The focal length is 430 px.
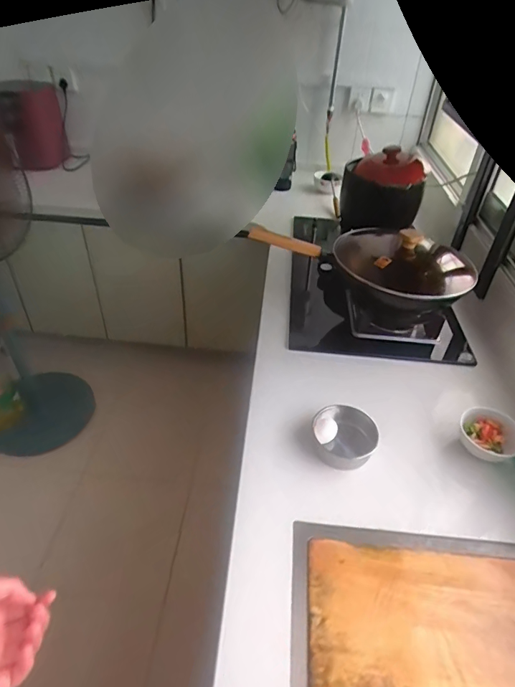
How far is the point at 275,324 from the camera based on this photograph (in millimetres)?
1059

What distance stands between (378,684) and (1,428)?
1.72m

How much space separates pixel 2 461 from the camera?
1736 mm

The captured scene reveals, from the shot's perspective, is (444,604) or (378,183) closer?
(444,604)

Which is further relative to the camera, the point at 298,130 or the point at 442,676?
the point at 298,130

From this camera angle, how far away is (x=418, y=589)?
61.3cm

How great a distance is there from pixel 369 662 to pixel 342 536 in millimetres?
164

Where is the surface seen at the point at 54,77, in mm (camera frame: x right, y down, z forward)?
(-794, -1041, 1689)

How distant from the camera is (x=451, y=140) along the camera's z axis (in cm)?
171.4

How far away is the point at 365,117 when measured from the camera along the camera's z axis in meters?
1.80

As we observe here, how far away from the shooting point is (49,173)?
188.7 cm

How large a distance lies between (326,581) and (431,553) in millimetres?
169

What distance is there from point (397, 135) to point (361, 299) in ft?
3.78

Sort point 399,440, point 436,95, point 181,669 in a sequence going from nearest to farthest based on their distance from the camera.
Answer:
point 399,440, point 181,669, point 436,95

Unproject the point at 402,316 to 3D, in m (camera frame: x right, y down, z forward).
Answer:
(0.350, -0.065, 1.039)

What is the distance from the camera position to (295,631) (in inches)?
22.52

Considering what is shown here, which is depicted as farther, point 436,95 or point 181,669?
point 436,95

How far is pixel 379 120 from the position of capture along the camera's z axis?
5.906 ft

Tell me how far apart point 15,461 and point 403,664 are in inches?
66.76

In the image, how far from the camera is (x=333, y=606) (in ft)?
1.96

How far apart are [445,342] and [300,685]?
3.364 feet

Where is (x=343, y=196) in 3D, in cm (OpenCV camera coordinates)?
(26.9, -45.6, 134.2)

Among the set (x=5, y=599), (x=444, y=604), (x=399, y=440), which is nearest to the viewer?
(x=5, y=599)
